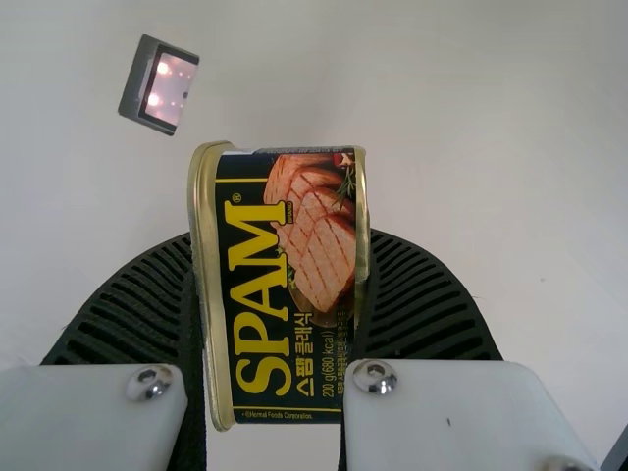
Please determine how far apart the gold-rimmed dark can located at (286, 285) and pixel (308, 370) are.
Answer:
That's roughly 2.6 cm.
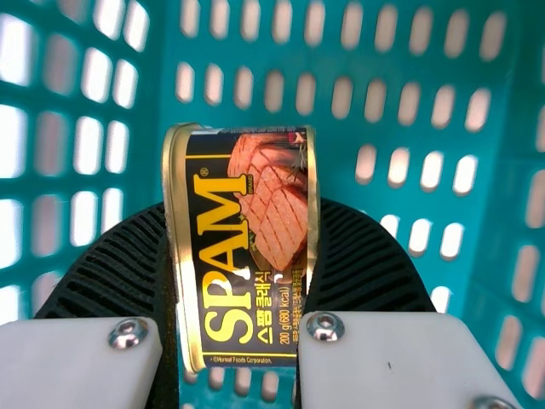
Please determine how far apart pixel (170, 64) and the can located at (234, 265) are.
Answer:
That's roughly 14.2 cm.
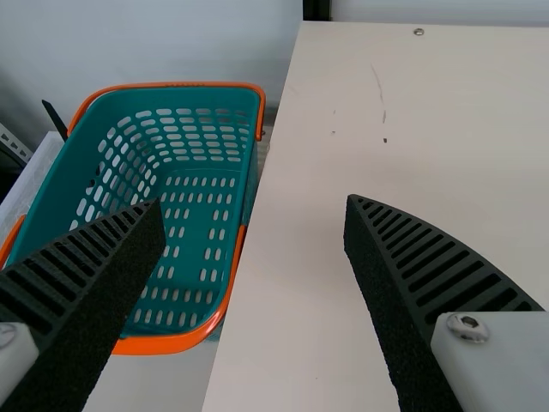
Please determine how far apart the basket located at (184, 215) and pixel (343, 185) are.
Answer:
That's roughly 35.6 cm.
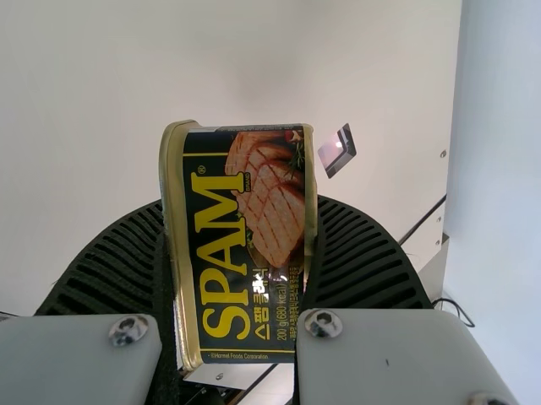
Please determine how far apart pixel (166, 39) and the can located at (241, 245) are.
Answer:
That's roughly 18.9 cm.
